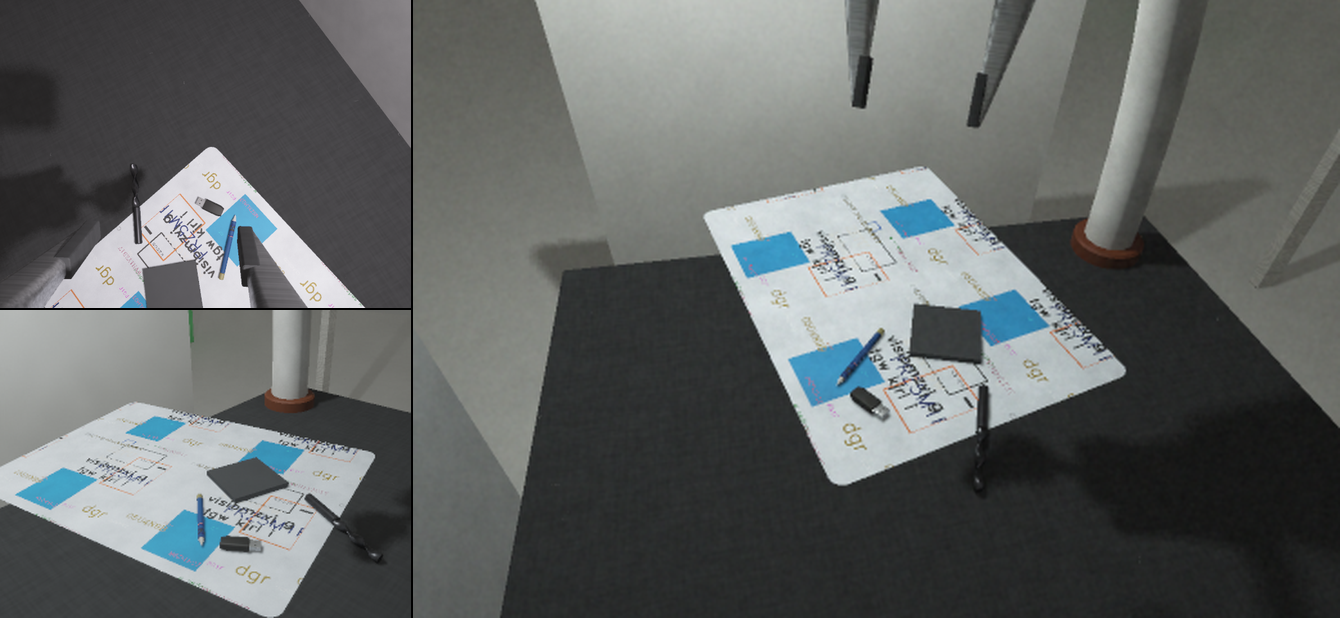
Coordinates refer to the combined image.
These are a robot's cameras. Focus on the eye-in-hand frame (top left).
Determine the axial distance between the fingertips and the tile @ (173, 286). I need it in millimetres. Estimated 216mm.
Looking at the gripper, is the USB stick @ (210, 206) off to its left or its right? My answer: right.
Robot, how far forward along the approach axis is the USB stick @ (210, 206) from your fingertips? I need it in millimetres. The USB stick @ (210, 206): 266mm.
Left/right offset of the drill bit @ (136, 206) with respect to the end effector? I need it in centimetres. Close to 9.5cm to the left.
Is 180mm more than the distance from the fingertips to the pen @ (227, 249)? No.
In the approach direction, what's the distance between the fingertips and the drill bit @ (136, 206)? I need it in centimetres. About 26.7cm along the axis.
